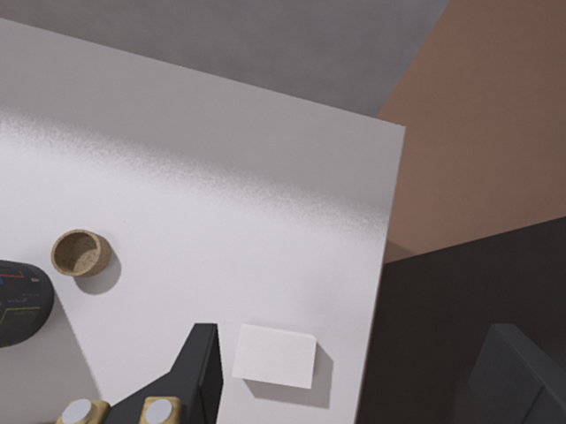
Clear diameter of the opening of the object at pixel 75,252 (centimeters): 3
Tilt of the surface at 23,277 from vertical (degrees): 0
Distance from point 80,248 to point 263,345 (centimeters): 17
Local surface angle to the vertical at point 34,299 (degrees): 0
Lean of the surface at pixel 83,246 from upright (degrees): 90
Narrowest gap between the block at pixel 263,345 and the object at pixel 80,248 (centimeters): 12
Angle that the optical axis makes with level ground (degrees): 74
